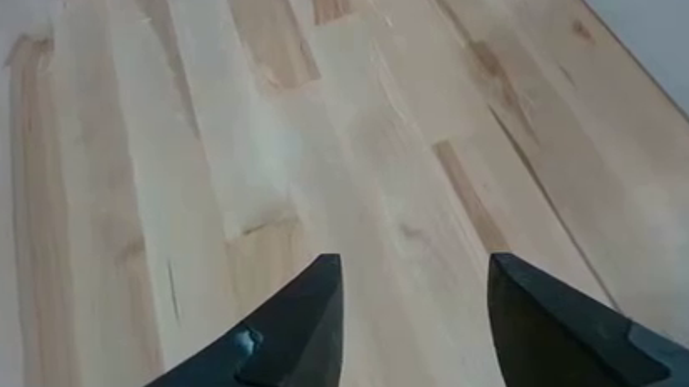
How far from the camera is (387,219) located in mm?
305

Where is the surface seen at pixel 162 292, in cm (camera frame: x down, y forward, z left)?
(5.5, 30.5, 9.9)

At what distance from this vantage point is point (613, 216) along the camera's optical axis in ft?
0.932

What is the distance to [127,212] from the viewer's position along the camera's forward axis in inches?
13.18

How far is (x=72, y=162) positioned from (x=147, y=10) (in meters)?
0.139

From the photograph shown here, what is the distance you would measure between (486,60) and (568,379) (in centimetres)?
30.6

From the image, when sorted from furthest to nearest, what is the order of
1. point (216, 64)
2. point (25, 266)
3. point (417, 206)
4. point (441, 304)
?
point (216, 64)
point (25, 266)
point (417, 206)
point (441, 304)

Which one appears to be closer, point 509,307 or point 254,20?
point 509,307

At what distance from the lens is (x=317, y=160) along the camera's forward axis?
0.332m

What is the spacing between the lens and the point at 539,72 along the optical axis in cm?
33.9

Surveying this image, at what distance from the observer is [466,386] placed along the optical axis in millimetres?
255

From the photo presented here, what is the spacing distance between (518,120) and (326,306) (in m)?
0.272

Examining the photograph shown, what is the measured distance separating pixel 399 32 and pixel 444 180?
0.124 meters

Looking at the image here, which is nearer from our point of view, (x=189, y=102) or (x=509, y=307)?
(x=509, y=307)

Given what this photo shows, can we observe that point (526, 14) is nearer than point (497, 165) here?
No

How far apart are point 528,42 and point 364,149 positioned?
0.134 m

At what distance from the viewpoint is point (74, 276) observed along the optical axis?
0.319m

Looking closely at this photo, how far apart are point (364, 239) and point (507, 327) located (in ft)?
0.682

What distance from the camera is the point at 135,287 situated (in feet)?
1.013

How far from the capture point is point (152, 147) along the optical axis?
357mm

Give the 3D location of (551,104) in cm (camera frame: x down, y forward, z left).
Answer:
(-5.5, 32.6, -12.7)

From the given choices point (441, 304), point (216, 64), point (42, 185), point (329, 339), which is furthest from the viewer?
point (216, 64)

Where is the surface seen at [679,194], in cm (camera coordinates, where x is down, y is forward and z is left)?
(0.0, 28.4, -18.3)
